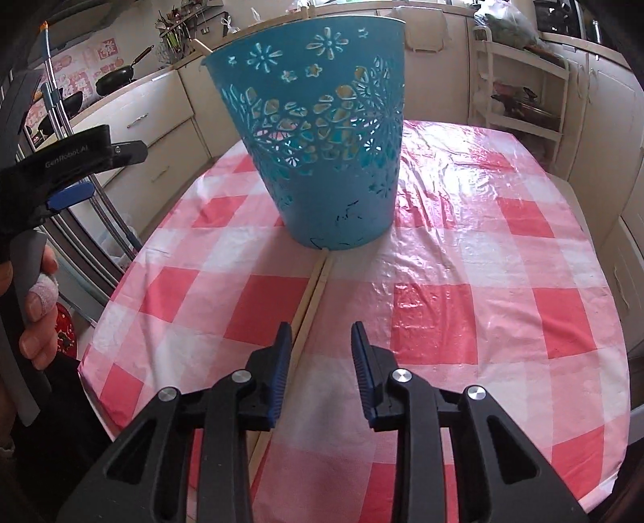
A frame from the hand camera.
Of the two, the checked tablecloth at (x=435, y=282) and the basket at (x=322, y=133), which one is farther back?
The checked tablecloth.
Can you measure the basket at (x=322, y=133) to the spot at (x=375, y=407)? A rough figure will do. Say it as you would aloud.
Five inches.
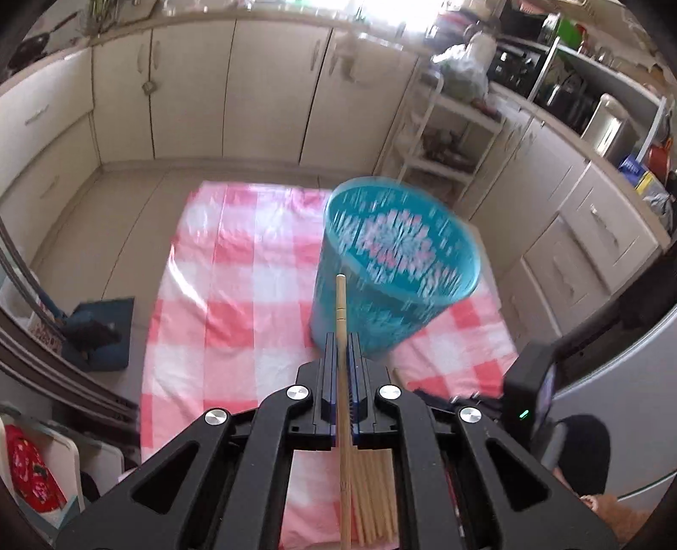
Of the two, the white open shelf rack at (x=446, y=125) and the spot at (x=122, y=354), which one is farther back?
The white open shelf rack at (x=446, y=125).
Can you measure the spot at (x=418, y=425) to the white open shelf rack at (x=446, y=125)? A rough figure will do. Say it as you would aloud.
Fifty-one inches.
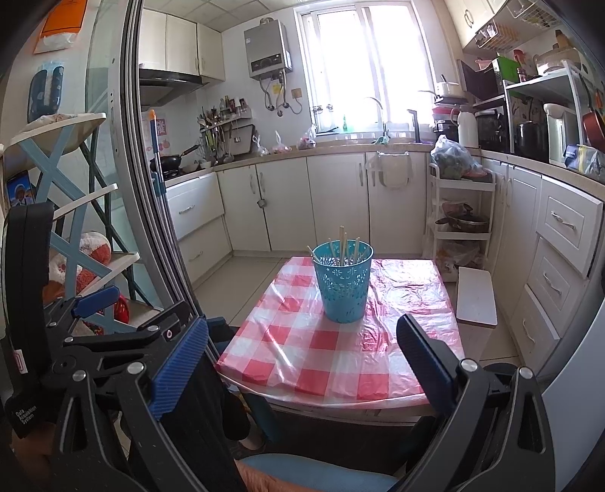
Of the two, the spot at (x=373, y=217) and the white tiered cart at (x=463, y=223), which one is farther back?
The spot at (x=373, y=217).
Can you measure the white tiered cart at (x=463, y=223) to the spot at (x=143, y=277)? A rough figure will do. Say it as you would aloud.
Fifty-six inches.
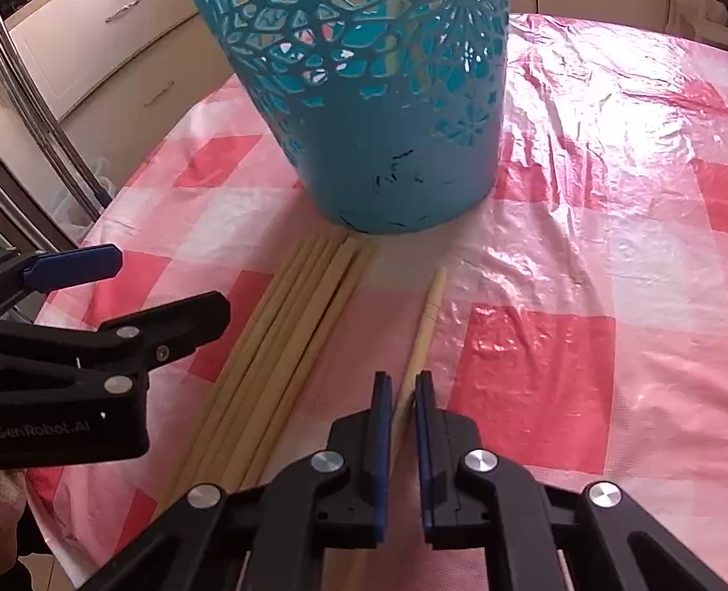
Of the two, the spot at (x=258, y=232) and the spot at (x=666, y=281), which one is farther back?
The spot at (x=258, y=232).
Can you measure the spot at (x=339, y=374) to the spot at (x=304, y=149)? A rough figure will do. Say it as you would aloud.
Three inches.
